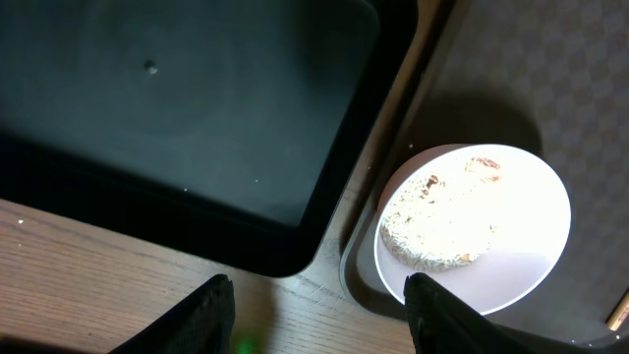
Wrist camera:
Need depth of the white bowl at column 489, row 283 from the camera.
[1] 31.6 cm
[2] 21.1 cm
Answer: 2
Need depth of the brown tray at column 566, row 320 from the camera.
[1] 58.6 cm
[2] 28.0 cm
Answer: 2
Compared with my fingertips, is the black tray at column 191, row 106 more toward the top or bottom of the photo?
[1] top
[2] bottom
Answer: 1
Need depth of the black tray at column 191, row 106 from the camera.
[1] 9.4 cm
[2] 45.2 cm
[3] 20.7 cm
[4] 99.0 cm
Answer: 3
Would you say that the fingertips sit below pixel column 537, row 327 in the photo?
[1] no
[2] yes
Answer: 1
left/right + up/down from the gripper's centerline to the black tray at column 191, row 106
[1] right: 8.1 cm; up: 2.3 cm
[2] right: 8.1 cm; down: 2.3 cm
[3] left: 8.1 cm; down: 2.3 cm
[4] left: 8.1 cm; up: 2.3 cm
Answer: 4
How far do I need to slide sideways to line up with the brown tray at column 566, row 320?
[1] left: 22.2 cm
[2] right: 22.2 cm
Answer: 2
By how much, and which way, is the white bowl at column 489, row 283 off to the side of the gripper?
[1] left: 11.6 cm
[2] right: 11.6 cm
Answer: 2
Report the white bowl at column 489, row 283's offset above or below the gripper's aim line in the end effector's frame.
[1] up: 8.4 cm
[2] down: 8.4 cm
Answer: 2
